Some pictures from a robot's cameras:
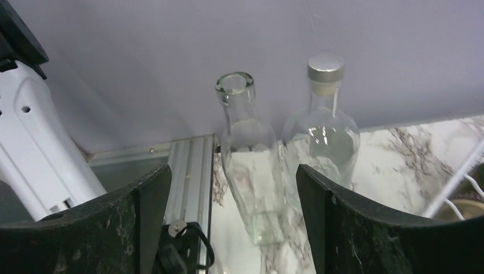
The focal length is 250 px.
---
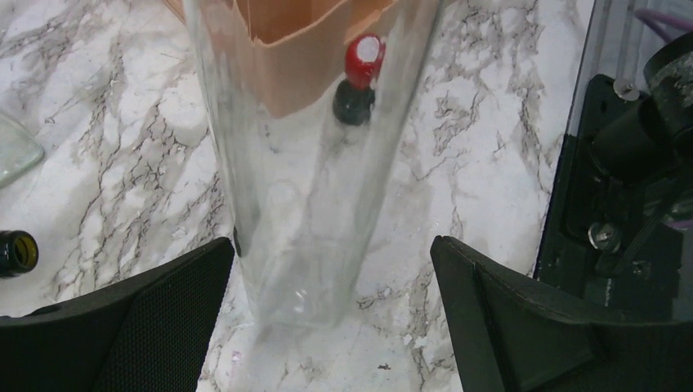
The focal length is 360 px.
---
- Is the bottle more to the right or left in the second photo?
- Left.
